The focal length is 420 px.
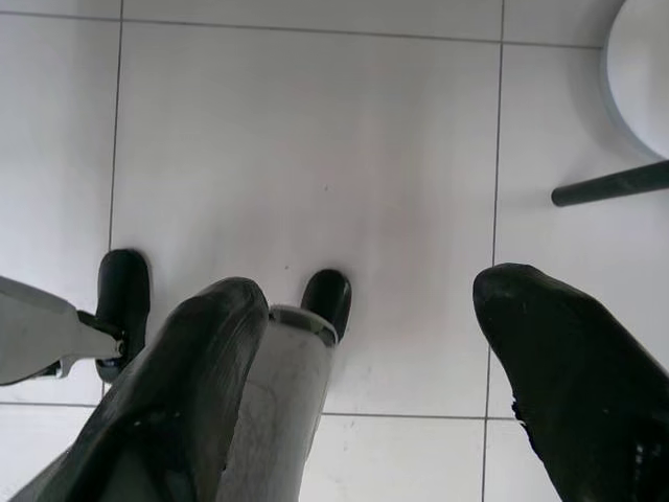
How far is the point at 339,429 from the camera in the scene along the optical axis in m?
0.637

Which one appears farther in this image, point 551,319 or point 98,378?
point 98,378

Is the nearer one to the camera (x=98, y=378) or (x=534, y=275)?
(x=534, y=275)

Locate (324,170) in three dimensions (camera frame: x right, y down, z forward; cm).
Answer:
(-1.4, -11.2, 63.0)

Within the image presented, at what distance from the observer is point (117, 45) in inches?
24.91

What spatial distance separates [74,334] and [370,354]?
1.245 ft

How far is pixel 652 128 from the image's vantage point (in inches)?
23.48

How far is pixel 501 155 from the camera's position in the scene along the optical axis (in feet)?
2.096

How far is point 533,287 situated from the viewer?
8.1 centimetres

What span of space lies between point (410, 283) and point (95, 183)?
49.0 centimetres

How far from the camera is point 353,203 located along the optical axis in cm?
62.8

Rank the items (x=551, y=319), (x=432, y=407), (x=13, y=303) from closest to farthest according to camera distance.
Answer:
(x=551, y=319), (x=13, y=303), (x=432, y=407)

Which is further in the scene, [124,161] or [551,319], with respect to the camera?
[124,161]

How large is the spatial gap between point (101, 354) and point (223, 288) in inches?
20.59

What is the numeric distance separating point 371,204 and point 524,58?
1.079 feet

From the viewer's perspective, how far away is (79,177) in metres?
0.624

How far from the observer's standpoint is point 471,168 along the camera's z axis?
628mm

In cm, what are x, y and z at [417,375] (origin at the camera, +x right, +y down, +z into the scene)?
(12.3, 19.2, 62.3)

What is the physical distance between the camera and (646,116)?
23.51 inches

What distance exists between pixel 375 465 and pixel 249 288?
63.0 cm

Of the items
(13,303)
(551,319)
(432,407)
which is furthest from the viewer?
(432,407)

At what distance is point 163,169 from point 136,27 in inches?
8.80

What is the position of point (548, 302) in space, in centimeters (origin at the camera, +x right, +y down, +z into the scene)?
(3.9, 1.0, 7.6)
